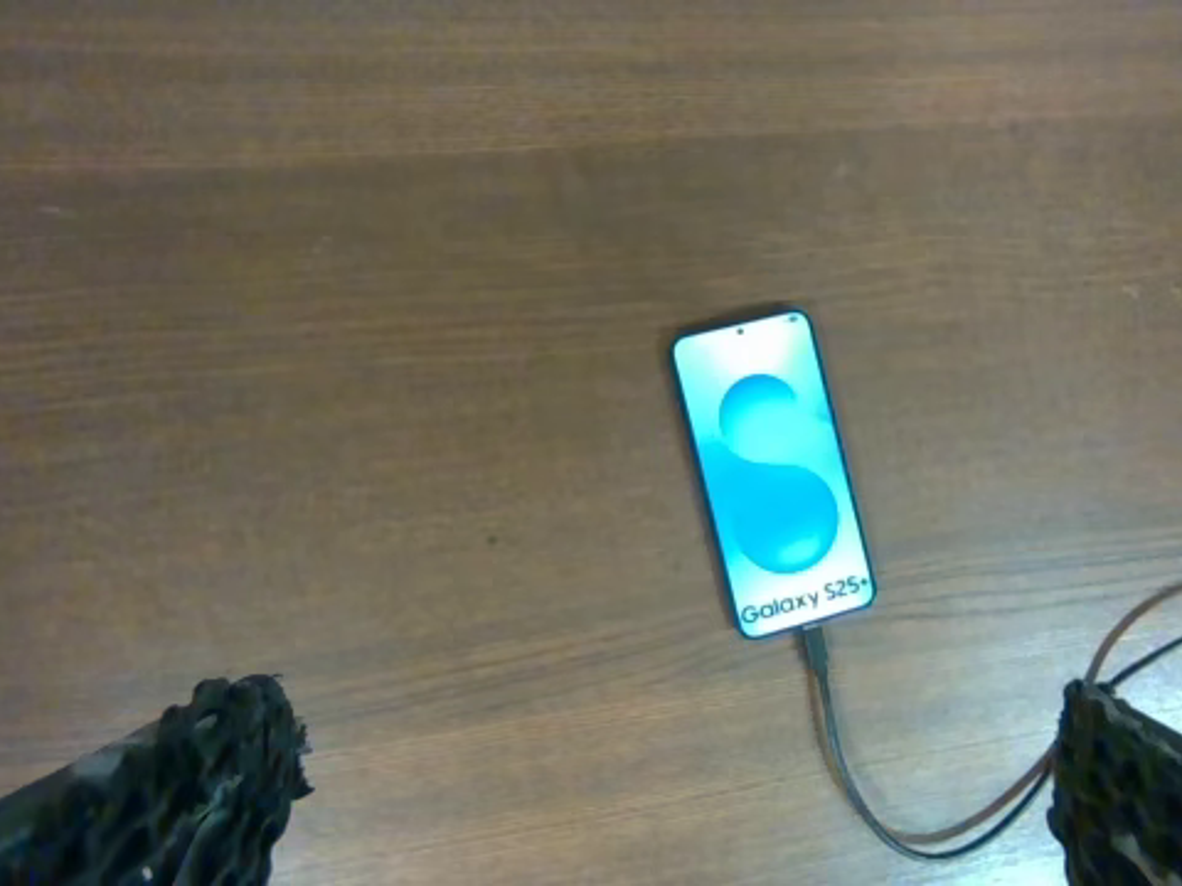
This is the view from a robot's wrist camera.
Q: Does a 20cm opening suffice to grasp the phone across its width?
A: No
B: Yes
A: B
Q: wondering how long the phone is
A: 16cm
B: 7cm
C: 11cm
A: A
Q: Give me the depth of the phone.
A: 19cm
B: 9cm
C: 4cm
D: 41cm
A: D
